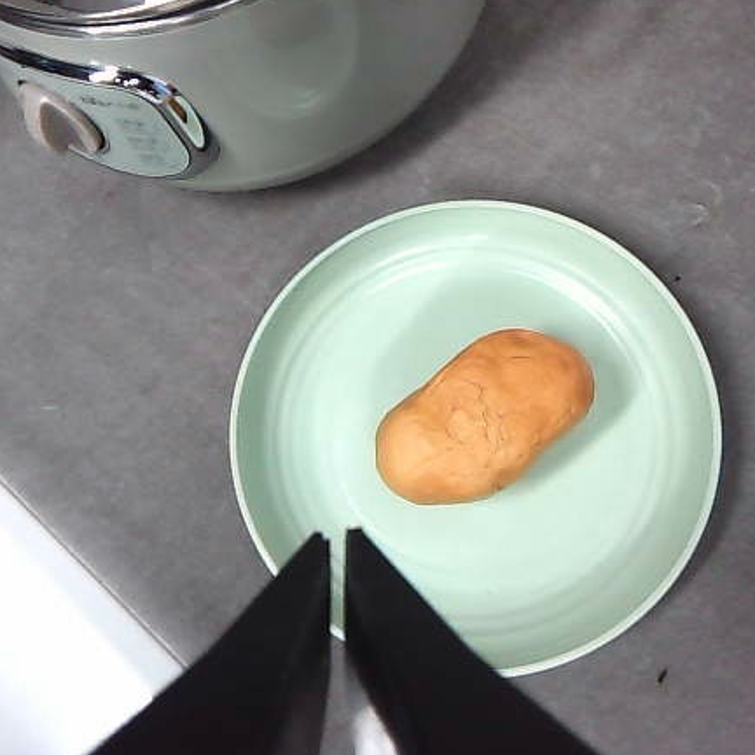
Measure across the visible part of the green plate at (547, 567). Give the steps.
True size: about 19.7 cm
Opposite edges: (240, 374), (713, 486)
Size in the image = sqrt((713 - 240)^2 + (486 - 374)^2) = 486 px
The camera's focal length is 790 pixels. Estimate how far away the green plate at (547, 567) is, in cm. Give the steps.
Depth = focal length * true size / size in the image = 790 * 19.7 / 486 = 32.0 cm
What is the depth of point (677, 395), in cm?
32.4
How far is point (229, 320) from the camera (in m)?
0.39
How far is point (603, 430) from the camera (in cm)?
33.3
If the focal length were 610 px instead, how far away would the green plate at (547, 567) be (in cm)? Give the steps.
Depth = focal length * true size / size in the image = 610 * 19.7 / 486 = 24.7 cm
